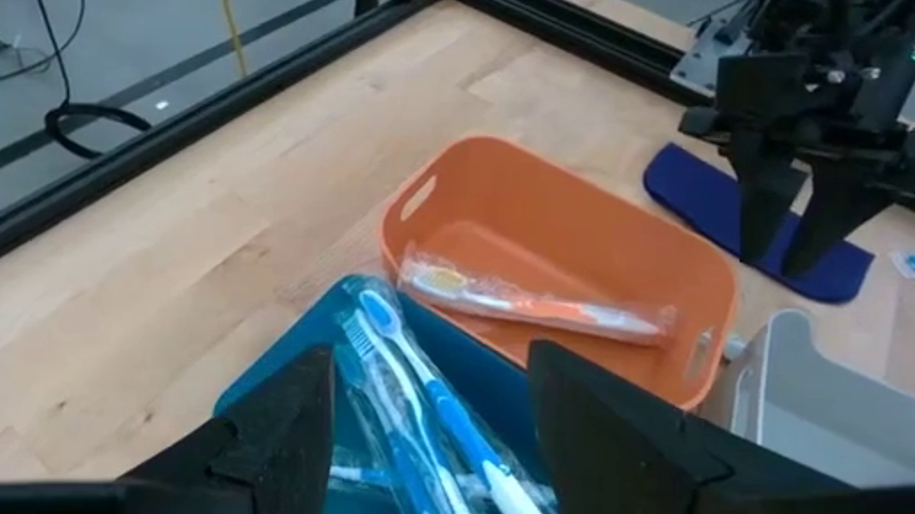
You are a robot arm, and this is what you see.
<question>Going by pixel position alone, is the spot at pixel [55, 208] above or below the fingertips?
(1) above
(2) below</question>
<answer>1</answer>
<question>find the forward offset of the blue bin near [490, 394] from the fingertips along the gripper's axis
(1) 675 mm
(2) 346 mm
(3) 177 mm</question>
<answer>3</answer>
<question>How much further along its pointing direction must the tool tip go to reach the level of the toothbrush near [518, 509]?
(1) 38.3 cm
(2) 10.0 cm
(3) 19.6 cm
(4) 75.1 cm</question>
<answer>2</answer>
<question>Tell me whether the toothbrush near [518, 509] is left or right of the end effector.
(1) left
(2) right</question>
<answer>2</answer>
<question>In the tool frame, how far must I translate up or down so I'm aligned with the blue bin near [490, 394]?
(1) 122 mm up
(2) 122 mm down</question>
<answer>2</answer>
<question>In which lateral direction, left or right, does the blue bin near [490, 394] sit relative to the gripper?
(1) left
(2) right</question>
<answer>2</answer>
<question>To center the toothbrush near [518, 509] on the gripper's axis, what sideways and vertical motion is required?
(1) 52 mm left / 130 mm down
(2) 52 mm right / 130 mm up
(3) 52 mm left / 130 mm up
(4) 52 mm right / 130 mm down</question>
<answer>4</answer>
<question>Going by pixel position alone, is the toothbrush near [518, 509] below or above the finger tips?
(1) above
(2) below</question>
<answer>2</answer>
